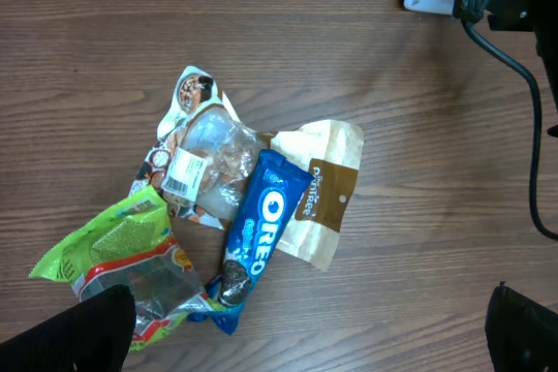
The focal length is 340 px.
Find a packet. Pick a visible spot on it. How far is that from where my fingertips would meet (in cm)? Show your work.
Where the fingertips would meet: pixel (303, 305), depth ~ 9.5 cm
Packet: pixel (280, 181), depth ~ 31.7 cm
Ahead = object depth - fingertip depth = 31.7 - 9.5 = 22.2 cm
Right of the fingertips ~ -2.3 cm
Down from the fingertips ~ -3.9 cm
Straight-line distance = sqrt(ahead**2 + right**2 + down**2) = sqrt(22.2**2 + (-2.3)**2 + (-3.9)**2) = 22.7 cm
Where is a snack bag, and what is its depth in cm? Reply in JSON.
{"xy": [122, 251], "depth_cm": 30.9}
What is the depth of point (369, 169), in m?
0.404
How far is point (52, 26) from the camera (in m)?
0.357
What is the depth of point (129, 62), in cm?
36.7
